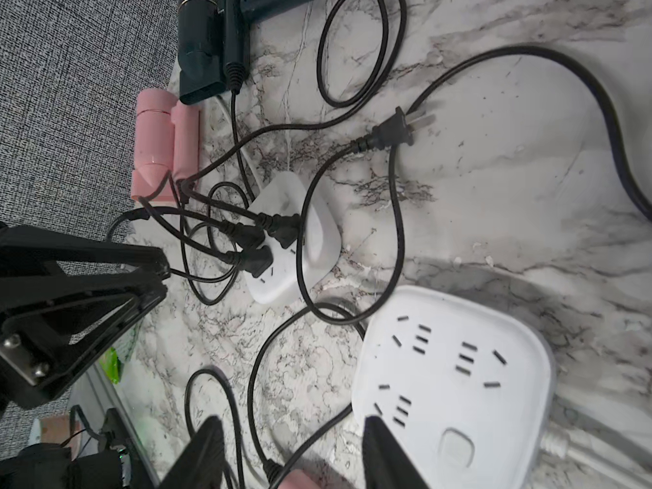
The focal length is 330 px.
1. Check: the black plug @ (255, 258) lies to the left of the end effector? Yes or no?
yes
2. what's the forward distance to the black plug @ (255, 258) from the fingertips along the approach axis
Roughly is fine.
8 in
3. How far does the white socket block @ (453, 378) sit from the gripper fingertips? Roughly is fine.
5 in
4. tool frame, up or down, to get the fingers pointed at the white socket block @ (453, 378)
down
